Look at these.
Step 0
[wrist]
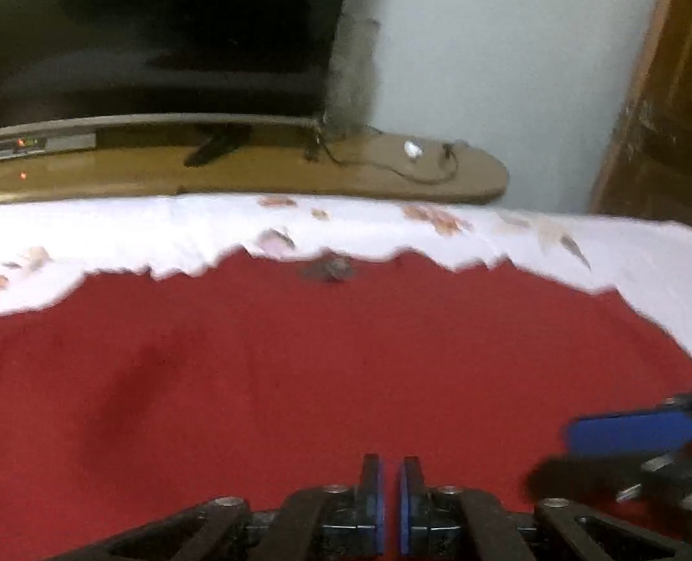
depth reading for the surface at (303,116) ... 83 centimetres
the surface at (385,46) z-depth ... 106 centimetres
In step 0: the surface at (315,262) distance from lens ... 30 centimetres
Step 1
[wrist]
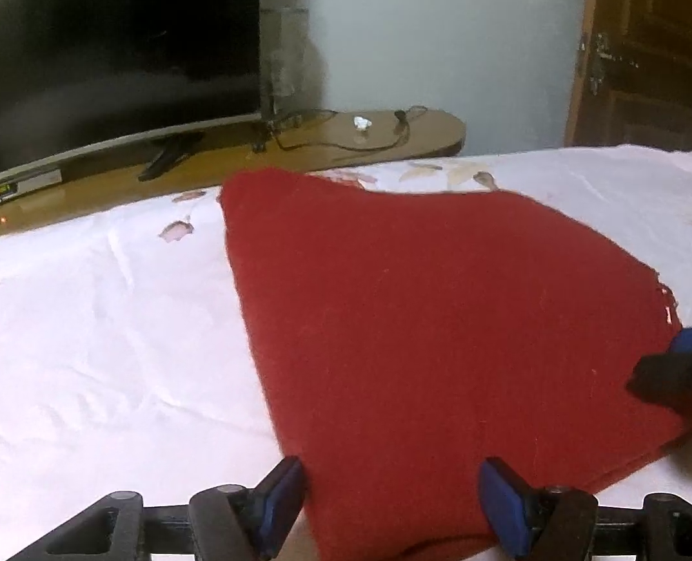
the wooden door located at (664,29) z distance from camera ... 114 centimetres
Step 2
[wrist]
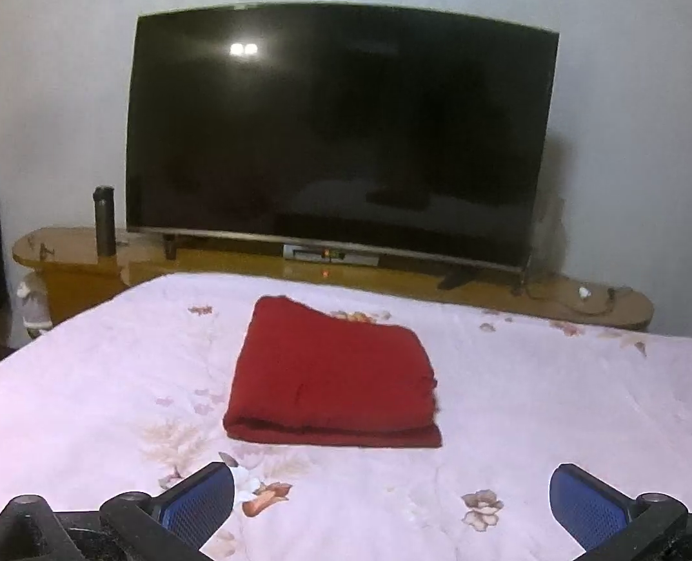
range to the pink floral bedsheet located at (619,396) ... 60 centimetres
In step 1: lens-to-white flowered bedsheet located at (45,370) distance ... 23 centimetres
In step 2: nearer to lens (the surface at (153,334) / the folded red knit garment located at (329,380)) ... The folded red knit garment located at (329,380)
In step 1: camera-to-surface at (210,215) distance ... 39 centimetres
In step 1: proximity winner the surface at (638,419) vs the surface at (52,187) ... The surface at (638,419)
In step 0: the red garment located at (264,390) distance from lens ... 19 centimetres
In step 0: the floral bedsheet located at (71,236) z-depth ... 29 centimetres
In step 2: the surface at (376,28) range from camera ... 114 centimetres
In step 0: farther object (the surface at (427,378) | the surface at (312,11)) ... The surface at (312,11)
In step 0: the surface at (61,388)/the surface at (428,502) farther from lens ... The surface at (61,388)
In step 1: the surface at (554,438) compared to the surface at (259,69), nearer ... The surface at (554,438)
